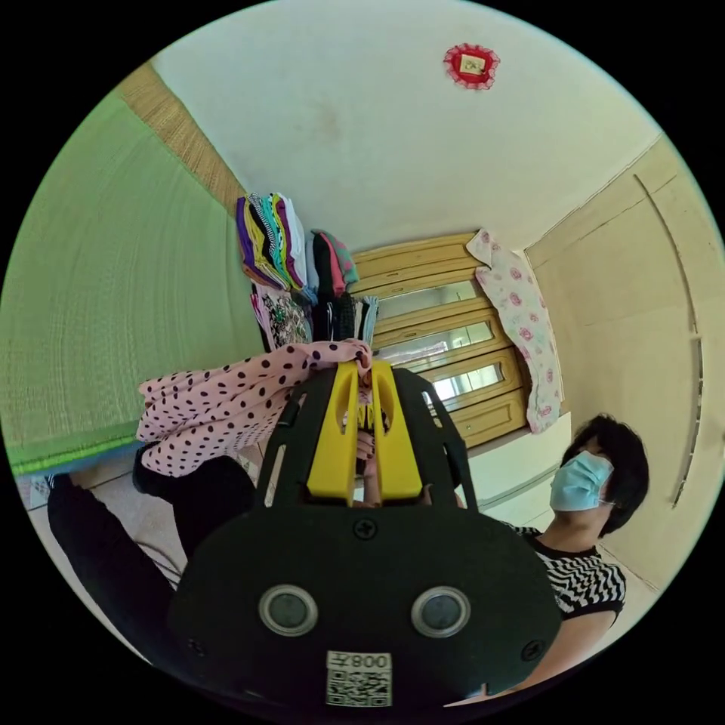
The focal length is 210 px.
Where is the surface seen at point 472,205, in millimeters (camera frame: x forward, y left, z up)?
(1477, -1004, 1496)

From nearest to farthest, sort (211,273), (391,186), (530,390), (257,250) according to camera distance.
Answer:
(211,273) → (257,250) → (391,186) → (530,390)

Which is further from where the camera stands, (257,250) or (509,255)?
(509,255)

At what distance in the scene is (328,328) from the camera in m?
1.543

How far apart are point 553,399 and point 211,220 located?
3097mm

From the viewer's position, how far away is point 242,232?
0.822 metres

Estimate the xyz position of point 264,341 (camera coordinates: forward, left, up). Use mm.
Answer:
(949, 476, 119)

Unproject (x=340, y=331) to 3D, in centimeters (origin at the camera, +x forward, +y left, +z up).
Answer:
(155.7, 17.2, 26.2)

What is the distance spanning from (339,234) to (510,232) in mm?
2171

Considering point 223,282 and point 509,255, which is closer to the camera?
point 223,282

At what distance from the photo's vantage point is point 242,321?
800 millimetres

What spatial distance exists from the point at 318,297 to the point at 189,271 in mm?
1158

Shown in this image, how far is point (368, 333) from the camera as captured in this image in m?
1.586

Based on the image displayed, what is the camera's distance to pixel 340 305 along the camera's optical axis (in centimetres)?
159.0

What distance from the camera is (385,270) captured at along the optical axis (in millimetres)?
1980

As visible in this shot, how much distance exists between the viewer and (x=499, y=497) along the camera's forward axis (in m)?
1.887

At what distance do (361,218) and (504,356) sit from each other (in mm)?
1938

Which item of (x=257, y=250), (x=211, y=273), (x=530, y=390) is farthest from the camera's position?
(x=530, y=390)

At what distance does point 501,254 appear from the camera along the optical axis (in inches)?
74.10

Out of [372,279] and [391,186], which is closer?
[391,186]

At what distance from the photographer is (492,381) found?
1983 millimetres

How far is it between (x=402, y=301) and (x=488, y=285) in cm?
92.6

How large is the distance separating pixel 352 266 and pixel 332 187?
2.046ft
